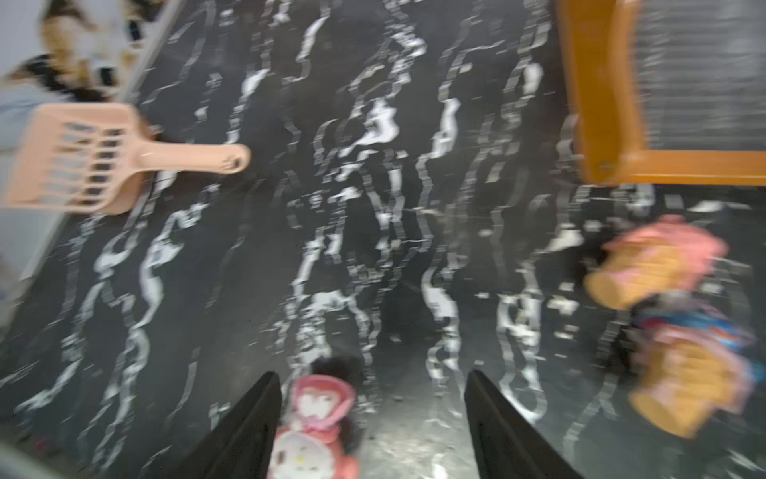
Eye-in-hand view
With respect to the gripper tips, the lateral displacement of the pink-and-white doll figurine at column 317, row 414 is 3.2 cm left.
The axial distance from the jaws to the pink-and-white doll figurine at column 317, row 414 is 2.8 cm.
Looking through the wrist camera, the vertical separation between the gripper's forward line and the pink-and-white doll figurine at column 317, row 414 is 6.3 cm down.
